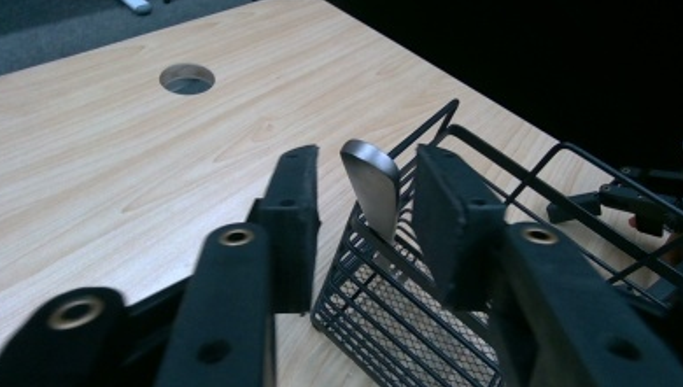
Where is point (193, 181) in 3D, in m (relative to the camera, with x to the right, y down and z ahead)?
(-0.112, -0.009, 0.286)

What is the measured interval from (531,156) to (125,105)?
39.0 centimetres

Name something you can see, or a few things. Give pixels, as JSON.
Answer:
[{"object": "metal handle", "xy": [372, 191]}, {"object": "basket", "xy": [464, 330]}]

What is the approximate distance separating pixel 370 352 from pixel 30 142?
0.937 feet

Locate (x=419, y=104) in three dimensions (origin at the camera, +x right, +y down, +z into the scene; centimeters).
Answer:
(8.5, -9.7, 41.0)

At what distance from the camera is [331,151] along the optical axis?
33.6 centimetres

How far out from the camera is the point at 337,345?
23.1 cm

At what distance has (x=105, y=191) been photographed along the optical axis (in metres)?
0.27

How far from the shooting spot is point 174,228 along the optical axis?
25.9cm

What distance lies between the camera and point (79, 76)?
0.33 metres

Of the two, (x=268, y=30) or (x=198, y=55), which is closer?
(x=198, y=55)

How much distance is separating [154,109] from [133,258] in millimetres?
145

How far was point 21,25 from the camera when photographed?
4.448 feet

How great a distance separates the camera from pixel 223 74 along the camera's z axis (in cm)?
37.4

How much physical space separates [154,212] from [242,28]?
0.27 metres

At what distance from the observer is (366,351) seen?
0.754 feet

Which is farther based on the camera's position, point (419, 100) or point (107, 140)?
point (419, 100)

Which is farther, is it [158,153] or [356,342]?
[158,153]
